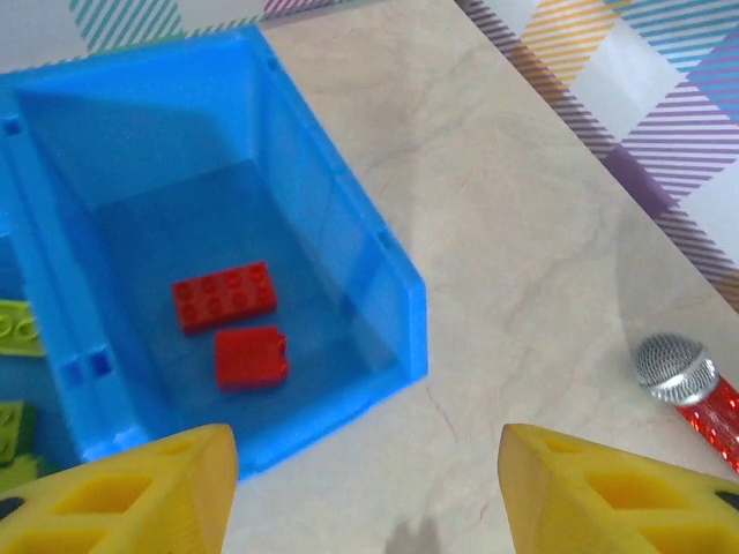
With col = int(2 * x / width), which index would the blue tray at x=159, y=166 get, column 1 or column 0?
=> column 0
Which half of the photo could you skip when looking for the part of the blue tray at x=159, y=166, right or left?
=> right
